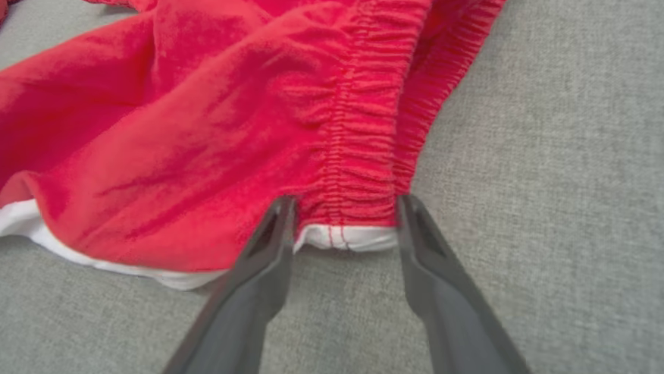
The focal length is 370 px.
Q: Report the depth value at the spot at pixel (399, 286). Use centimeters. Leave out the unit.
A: 10.7
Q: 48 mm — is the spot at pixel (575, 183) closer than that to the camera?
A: No
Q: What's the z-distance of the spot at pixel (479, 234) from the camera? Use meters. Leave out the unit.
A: 0.106
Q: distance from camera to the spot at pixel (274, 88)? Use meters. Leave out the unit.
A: 0.111
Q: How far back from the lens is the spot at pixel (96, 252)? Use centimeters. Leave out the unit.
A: 12.9
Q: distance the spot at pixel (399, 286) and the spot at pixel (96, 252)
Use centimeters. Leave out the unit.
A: 10.3
